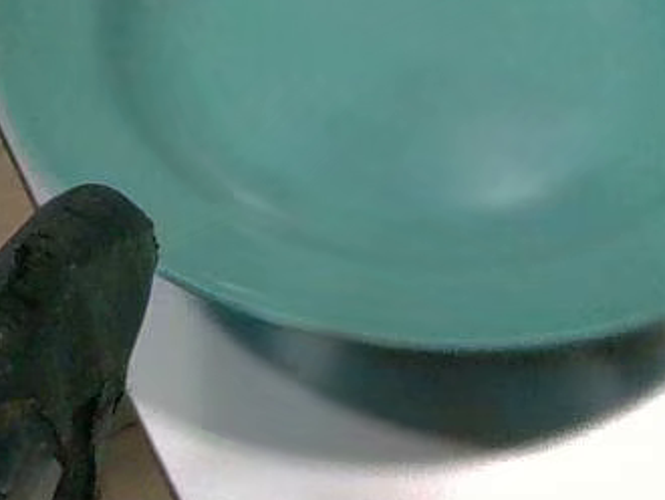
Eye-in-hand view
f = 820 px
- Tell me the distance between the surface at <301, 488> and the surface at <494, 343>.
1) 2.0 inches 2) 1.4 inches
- 1) 2.0 inches
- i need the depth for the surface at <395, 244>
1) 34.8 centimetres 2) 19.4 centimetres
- 2) 19.4 centimetres
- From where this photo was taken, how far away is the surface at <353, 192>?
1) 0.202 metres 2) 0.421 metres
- 1) 0.202 metres
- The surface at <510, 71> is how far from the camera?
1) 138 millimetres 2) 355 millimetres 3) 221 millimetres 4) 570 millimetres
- 3) 221 millimetres
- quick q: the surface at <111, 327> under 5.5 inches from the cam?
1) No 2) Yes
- 2) Yes
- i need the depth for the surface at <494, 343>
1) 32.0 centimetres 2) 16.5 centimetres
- 2) 16.5 centimetres
